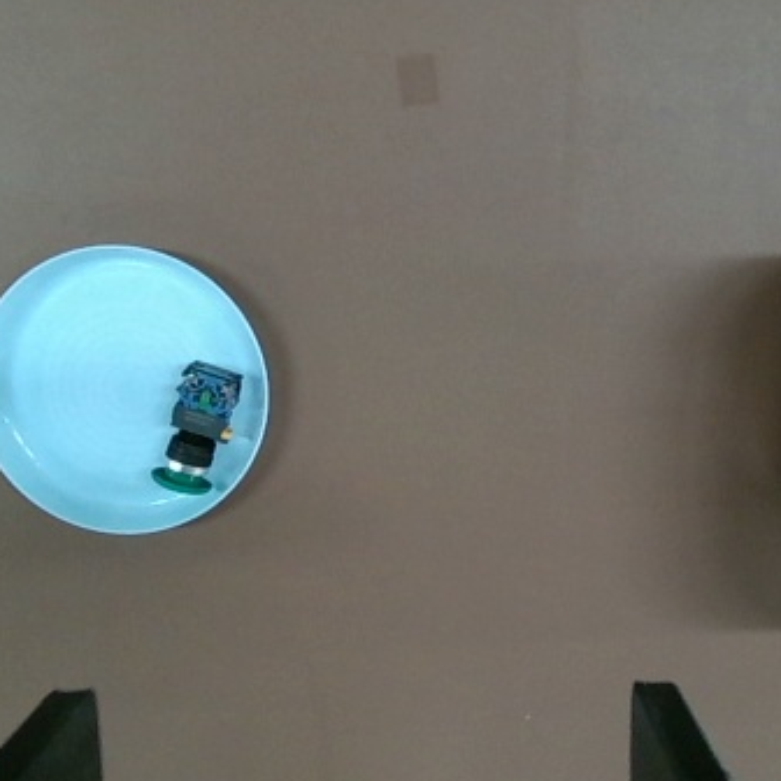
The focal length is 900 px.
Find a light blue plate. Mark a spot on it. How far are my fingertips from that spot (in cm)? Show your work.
Where the fingertips would meet: pixel (371, 701), depth ≈ 16.4 cm
Light blue plate: pixel (87, 345), depth ≈ 57.3 cm
Ahead = object depth − fingertip depth = 57.3 − 16.4 = 40.9 cm
Right of the fingertips ≈ -20.7 cm
Down from the fingertips ≈ -7.2 cm
Straight-line distance = √(ahead² + right² + down²) = √(40.9² + (-20.7)² + (-7.2)²) = 46.4 cm
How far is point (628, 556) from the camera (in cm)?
60.6
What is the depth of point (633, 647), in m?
0.617
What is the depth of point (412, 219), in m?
0.567
